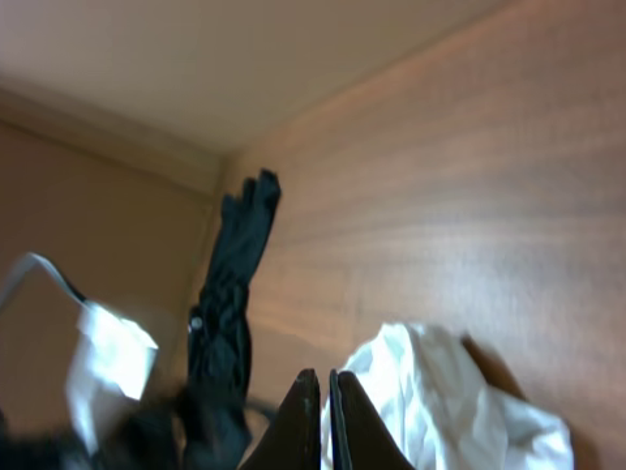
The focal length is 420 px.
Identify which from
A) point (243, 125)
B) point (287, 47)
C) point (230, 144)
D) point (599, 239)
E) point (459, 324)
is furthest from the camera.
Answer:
point (230, 144)

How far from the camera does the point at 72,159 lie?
3.137 ft

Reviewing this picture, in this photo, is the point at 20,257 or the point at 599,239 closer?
the point at 599,239

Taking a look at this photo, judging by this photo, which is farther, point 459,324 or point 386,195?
point 386,195

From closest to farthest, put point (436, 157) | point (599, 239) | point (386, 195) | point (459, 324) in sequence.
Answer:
point (599, 239), point (459, 324), point (436, 157), point (386, 195)

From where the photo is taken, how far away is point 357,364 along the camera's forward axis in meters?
0.38

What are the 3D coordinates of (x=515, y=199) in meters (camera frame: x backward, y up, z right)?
(-0.352, 0.031, 0.173)

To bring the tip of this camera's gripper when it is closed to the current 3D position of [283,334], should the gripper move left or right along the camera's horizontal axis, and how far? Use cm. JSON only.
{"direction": "left", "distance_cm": 4.6}

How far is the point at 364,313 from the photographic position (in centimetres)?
47.7

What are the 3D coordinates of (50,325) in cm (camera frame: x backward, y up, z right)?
(-92.2, -19.3, -55.8)

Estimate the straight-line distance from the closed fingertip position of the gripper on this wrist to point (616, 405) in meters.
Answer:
0.25

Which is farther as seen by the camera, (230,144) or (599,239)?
(230,144)

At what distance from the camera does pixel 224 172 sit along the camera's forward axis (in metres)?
1.06

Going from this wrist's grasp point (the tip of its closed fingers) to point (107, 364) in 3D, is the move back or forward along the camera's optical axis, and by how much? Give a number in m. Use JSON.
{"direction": "forward", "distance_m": 0.151}

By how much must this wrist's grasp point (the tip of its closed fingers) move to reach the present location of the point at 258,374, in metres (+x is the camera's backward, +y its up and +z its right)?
(-0.550, -0.176, -0.086)

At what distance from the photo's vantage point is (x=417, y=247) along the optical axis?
43.4cm

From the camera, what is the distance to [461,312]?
0.37m

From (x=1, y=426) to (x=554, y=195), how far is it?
404 mm

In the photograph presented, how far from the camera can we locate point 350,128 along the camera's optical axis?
0.61m

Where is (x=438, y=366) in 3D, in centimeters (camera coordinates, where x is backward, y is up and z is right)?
(-33.2, -10.4, 10.1)

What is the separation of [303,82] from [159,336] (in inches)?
26.53

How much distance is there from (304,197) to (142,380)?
0.45m

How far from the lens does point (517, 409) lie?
30.0 centimetres

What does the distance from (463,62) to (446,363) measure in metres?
0.32

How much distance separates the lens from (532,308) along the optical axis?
31.4cm

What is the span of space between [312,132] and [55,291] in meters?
0.67

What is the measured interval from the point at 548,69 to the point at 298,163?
43.6cm
